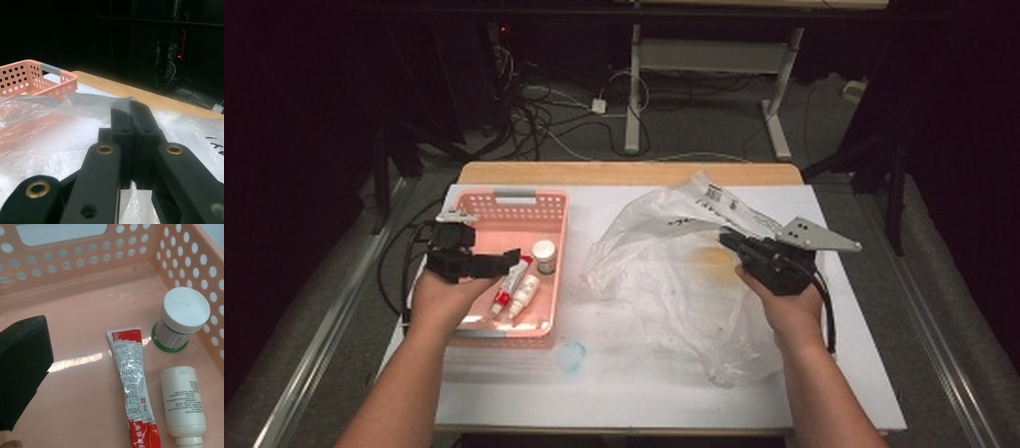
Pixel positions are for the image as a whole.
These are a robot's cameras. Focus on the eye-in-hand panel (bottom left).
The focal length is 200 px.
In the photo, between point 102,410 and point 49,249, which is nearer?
point 102,410

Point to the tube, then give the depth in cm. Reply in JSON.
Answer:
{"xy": [134, 380], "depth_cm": 17.2}

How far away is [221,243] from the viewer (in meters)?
0.279

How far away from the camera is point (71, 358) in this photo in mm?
197

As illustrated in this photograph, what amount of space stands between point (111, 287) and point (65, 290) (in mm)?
51

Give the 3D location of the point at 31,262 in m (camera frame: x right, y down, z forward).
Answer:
(-0.076, -0.070, 0.203)

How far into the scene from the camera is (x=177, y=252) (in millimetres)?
198

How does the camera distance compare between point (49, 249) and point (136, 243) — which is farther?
point (136, 243)

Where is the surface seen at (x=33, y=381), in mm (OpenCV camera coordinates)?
(-28, 16, 77)

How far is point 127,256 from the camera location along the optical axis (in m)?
0.234

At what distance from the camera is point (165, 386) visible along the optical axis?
16.4 cm

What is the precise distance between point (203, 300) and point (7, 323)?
18.5cm

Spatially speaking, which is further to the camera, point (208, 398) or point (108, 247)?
point (108, 247)

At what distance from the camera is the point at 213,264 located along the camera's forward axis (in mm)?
159

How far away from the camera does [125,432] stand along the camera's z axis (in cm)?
16.8

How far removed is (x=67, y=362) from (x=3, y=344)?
0.426 feet

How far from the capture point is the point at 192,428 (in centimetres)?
14.2

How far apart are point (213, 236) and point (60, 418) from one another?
0.313 m
